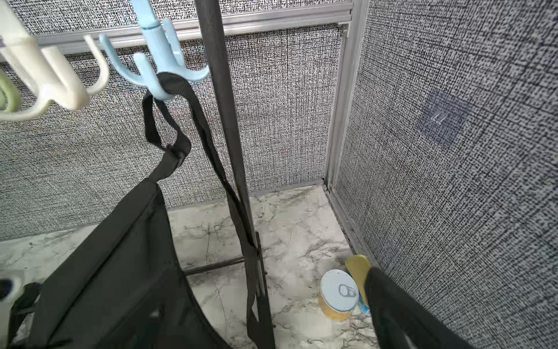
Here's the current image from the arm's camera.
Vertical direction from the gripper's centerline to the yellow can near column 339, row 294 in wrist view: Down.
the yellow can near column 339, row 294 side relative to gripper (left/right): Right.
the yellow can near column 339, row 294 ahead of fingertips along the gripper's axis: 188 millimetres.
